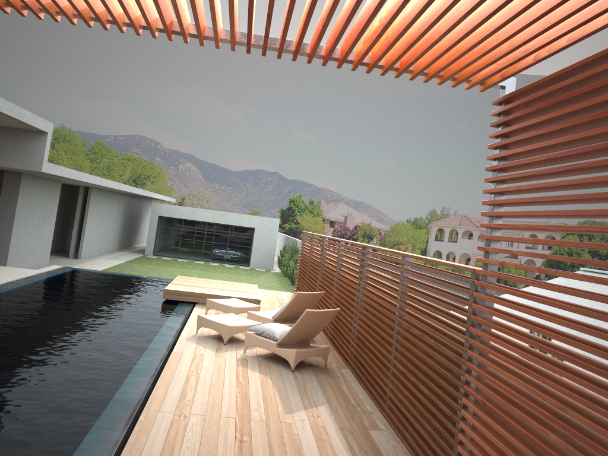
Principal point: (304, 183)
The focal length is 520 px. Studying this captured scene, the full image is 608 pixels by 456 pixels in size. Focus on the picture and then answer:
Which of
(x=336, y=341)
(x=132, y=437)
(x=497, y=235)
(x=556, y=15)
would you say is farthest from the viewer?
(x=336, y=341)

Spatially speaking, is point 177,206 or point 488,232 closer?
point 488,232

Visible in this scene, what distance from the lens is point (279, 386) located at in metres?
6.11

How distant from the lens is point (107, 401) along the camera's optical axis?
16.5 feet

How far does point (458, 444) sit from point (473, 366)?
2.02ft

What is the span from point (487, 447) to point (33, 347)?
5424 millimetres

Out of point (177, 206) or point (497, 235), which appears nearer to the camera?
point (497, 235)

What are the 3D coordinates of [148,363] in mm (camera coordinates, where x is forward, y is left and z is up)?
(6381, 1888, -2185)

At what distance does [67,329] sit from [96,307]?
1.83 m

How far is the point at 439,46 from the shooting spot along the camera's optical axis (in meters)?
3.37

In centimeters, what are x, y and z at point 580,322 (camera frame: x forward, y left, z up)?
(284, -150, -75)

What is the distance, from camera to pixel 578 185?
2.91 m

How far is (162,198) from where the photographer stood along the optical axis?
31.0m

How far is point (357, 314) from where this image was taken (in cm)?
724

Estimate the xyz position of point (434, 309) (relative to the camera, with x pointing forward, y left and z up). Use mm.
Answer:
(4653, -1161, -1109)

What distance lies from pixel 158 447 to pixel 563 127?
3.77m

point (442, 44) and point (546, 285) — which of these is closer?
point (546, 285)

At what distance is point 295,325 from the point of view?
22.5 ft

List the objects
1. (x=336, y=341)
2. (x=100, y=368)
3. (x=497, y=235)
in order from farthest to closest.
1. (x=336, y=341)
2. (x=100, y=368)
3. (x=497, y=235)

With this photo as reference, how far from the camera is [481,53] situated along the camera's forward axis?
3.25 metres

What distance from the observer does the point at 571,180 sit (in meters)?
2.91

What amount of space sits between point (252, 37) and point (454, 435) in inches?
131

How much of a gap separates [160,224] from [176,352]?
71.0 feet
